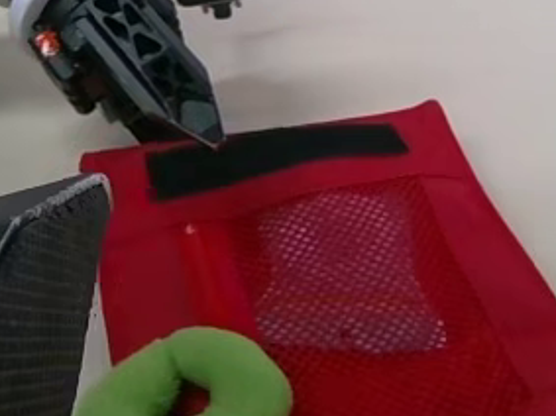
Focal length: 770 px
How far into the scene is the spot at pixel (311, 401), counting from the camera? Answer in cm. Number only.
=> 28.2
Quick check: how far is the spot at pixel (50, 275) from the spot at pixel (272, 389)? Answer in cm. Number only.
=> 19.5
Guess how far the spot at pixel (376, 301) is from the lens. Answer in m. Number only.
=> 0.316
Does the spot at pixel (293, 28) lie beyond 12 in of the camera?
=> yes
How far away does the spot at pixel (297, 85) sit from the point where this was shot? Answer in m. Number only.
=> 0.421
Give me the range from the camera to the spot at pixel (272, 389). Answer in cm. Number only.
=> 26.7
